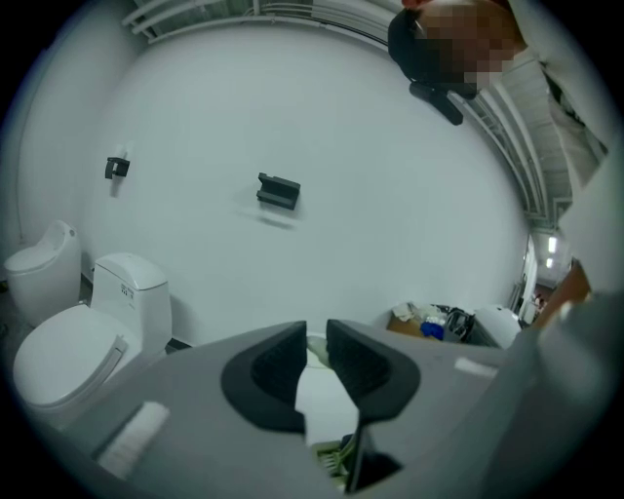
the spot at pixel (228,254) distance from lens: 63.7 cm
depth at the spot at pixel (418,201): 70.2 cm
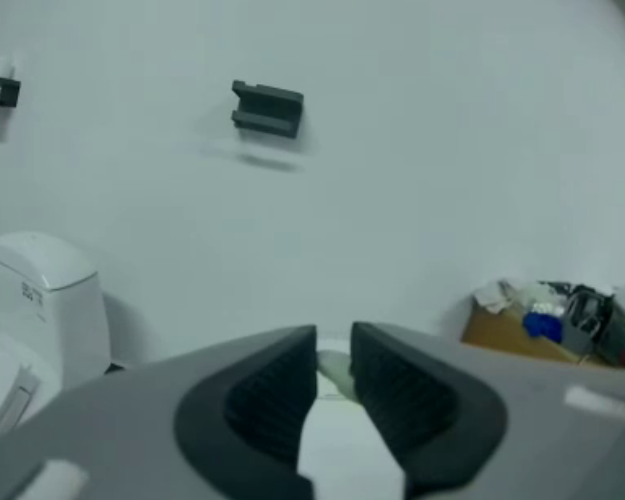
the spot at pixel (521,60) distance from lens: 49.4 cm
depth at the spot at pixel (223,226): 67.6 cm
